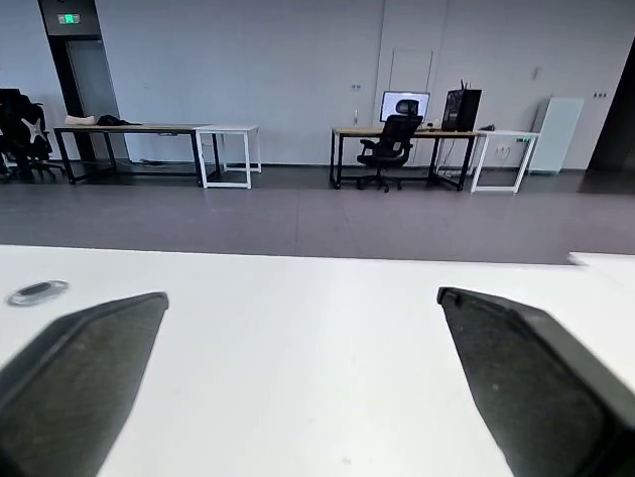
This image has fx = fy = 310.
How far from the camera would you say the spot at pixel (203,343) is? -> 27.2 centimeters
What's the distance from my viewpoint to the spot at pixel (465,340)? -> 8.4 centimeters
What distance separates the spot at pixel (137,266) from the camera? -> 38.6 centimeters
